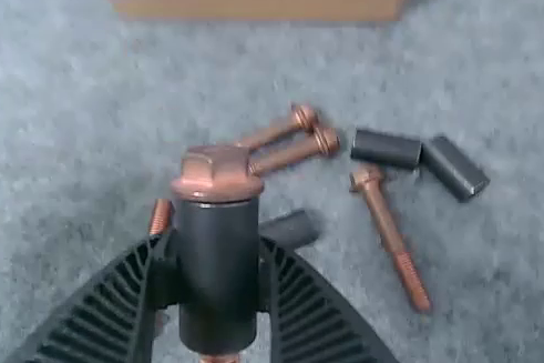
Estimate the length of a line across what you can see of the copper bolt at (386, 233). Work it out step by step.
Actual size ≈ 7.2 cm
Endpoints: (361, 166), (414, 308)
Size in the image = √((414 - 361)² + (308 - 166)²) = 152 px
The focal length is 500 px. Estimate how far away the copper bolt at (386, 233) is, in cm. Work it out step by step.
Depth = focal length × actual size / size in the image = 500 × 7.2 / 152 = 23.7 cm
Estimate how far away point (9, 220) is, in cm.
28.8
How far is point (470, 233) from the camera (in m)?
0.250
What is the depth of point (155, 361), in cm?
24.4
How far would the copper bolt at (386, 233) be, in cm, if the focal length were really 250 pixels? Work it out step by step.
Depth = focal length × actual size / size in the image = 250 × 7.2 / 152 = 11.8 cm
